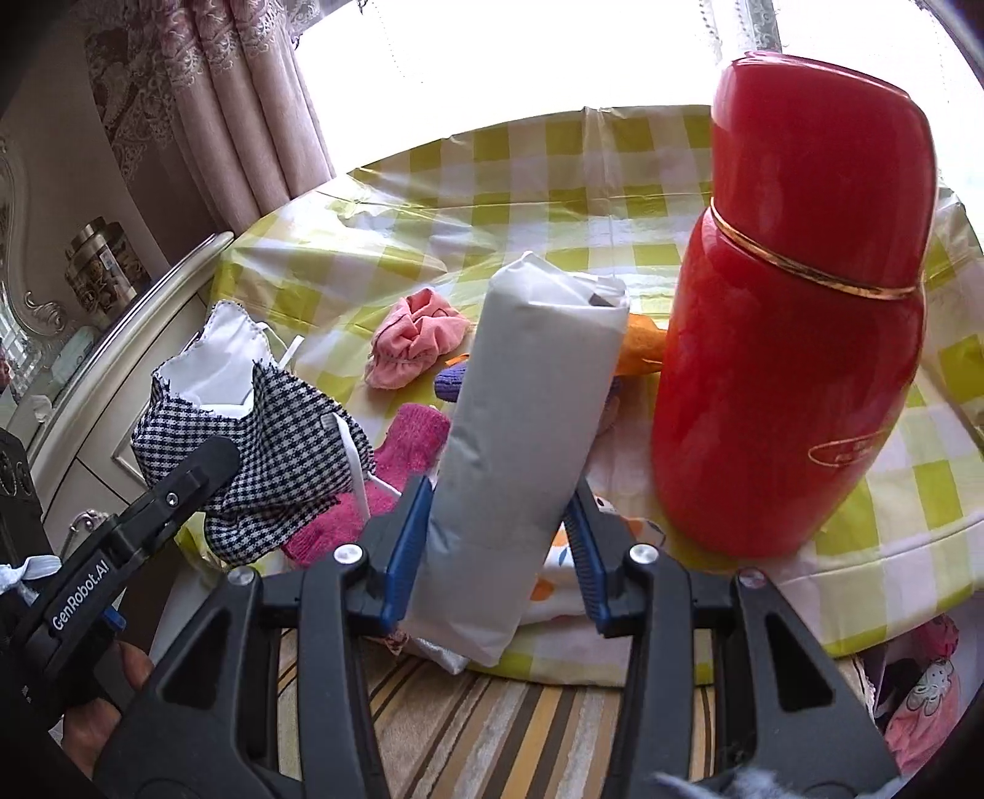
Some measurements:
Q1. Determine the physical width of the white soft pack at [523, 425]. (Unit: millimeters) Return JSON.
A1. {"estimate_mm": 38}

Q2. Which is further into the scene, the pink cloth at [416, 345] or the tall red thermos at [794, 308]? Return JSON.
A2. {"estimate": "pink cloth"}

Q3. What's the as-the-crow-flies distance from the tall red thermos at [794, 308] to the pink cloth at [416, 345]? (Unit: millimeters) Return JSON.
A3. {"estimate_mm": 282}

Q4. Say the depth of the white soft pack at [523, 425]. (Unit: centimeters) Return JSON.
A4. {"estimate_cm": 9.5}

